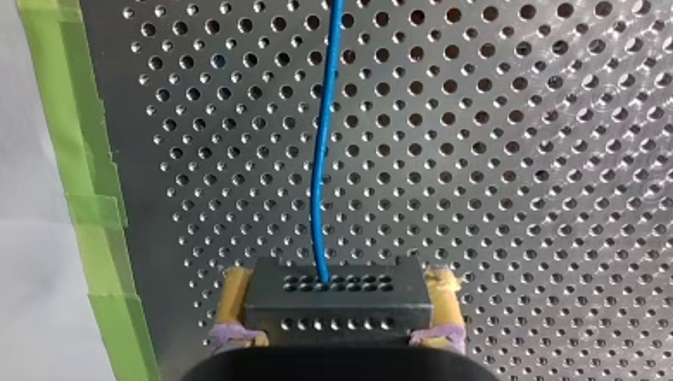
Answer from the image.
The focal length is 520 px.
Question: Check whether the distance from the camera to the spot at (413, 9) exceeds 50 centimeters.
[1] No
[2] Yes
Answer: [1] No

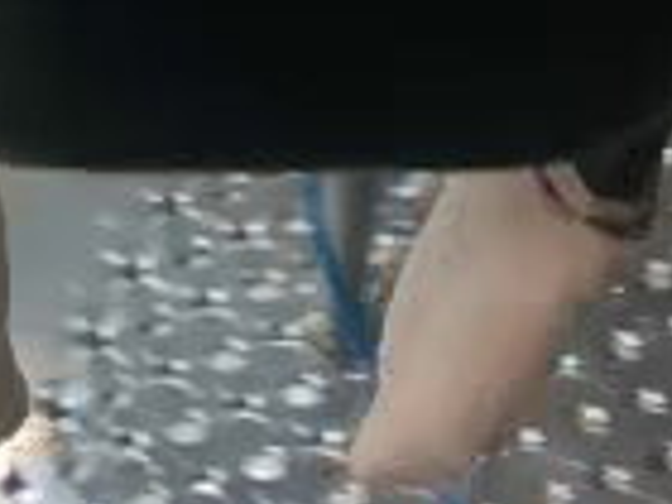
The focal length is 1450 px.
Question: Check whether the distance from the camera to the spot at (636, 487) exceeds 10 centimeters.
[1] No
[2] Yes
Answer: [2] Yes

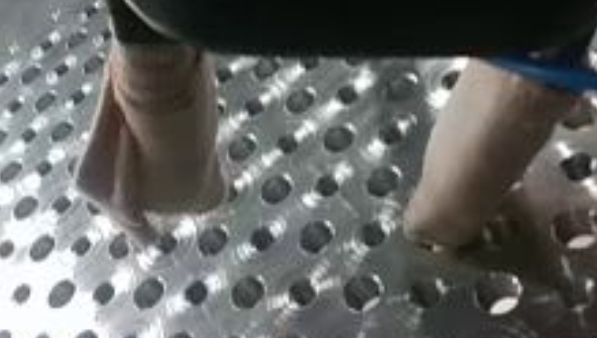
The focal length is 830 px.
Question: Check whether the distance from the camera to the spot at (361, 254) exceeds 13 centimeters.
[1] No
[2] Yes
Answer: [2] Yes

